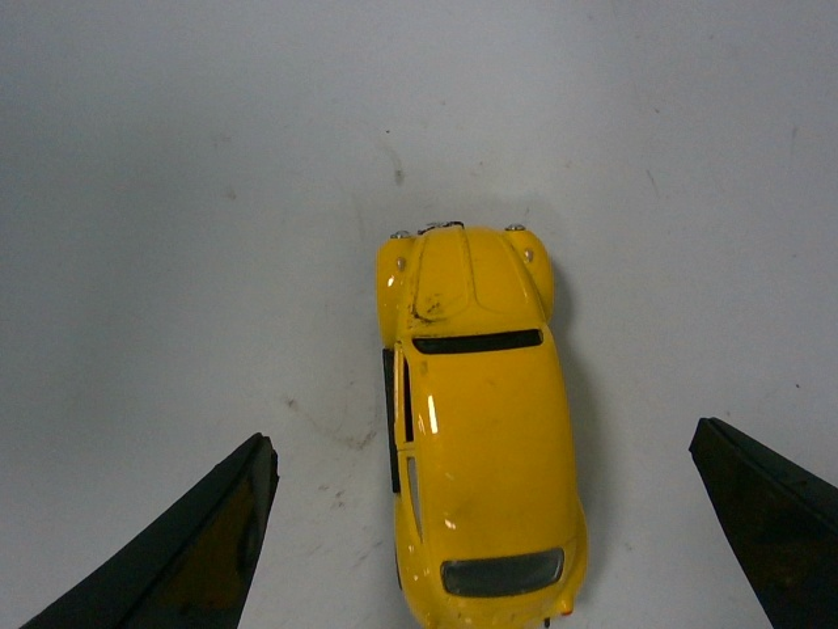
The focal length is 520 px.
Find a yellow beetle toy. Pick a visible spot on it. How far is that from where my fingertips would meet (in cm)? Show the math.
Where the fingertips would meet: pixel (460, 438), depth ≈ 10.0 cm
Yellow beetle toy: pixel (478, 434), depth ≈ 11.1 cm
Ahead = object depth - fingertip depth = 11.1 - 10.0 = 1.1 cm
Right of the fingertips ≈ 0.5 cm
Down from the fingertips ≈ 0.2 cm
Straight-line distance = √(ahead² + right² + down²) = √(1.1² + 0.5² + 0.2²) = 1.2 cm
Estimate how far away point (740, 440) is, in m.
0.088
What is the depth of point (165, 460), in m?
0.138
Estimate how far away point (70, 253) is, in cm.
15.4
